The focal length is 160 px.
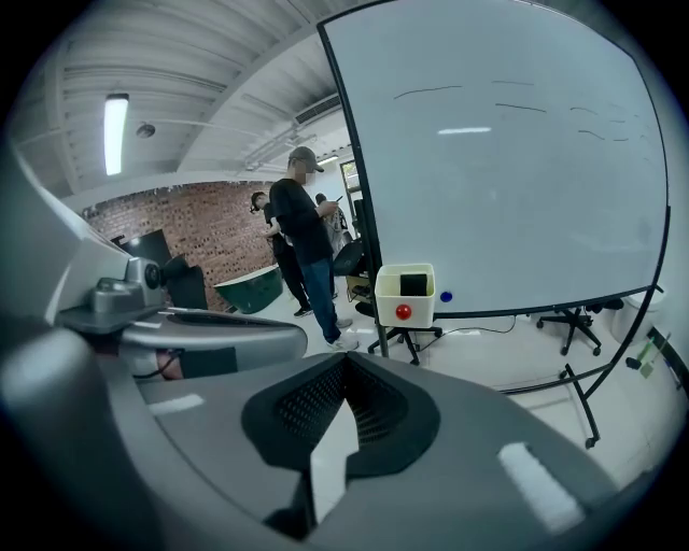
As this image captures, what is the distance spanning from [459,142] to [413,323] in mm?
360

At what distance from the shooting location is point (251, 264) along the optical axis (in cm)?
312.9

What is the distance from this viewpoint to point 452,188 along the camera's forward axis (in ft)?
0.85

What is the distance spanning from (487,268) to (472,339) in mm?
1111

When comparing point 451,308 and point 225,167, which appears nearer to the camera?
point 451,308

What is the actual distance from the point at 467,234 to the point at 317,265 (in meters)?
0.94

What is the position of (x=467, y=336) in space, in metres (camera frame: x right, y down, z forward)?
(0.955, 0.494, 1.052)

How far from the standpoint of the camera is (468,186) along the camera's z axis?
0.802 ft

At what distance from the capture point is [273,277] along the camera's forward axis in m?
2.86

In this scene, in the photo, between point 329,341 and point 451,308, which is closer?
point 451,308

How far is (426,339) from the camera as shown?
3.829ft

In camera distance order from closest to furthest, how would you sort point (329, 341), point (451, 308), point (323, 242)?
point (451, 308)
point (323, 242)
point (329, 341)

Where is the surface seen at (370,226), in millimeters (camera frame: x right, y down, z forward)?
(57, -106, 357)

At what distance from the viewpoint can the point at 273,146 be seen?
2279mm

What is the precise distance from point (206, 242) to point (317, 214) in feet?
8.64

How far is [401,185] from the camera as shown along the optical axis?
0.977ft

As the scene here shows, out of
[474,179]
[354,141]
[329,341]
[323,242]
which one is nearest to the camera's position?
[474,179]

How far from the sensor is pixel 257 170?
2.99 m

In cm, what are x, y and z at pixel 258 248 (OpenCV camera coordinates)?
(-189.2, -55.2, 328.0)

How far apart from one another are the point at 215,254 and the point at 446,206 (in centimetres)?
338.7

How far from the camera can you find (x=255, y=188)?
3.13 meters

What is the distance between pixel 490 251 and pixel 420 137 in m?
0.27

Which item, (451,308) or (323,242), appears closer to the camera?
(451,308)
